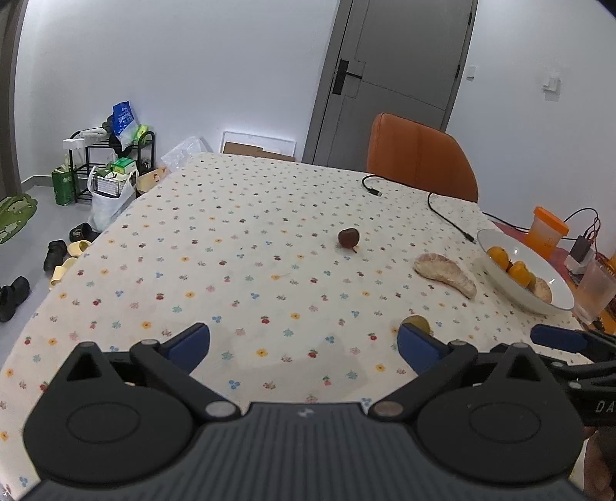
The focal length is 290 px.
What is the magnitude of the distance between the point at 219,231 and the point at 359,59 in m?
1.60

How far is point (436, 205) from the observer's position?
22.05 inches

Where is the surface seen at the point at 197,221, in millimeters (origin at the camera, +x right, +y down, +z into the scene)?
(-126, -42, 315)

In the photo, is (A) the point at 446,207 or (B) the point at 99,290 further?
(A) the point at 446,207

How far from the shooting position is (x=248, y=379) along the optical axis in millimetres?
171

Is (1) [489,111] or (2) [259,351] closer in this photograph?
(2) [259,351]

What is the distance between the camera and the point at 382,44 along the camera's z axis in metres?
1.31

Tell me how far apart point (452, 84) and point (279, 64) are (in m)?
1.11

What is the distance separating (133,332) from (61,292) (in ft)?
0.28

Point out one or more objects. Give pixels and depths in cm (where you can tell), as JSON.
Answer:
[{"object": "greenish-brown fruit", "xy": [417, 321]}, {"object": "dark red fruit", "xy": [348, 237], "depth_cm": 32.6}, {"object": "orange-lidded jar", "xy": [546, 231], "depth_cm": 45.1}, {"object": "shoe rack", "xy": [77, 172], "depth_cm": 149.0}, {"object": "pomelo segment", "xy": [446, 273], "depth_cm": 31.4}, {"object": "clear cup", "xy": [596, 289]}]

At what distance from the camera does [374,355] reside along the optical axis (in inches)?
8.20

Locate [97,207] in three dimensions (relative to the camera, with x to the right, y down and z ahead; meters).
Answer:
(-1.204, -0.288, 1.318)

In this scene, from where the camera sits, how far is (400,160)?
2.323 feet

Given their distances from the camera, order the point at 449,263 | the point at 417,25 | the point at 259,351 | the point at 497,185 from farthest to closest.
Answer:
the point at 417,25 → the point at 497,185 → the point at 449,263 → the point at 259,351

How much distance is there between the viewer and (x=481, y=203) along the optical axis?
125.8cm

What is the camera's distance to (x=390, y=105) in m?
1.53

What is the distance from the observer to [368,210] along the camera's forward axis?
44.2 cm

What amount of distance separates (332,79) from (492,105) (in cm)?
93.0
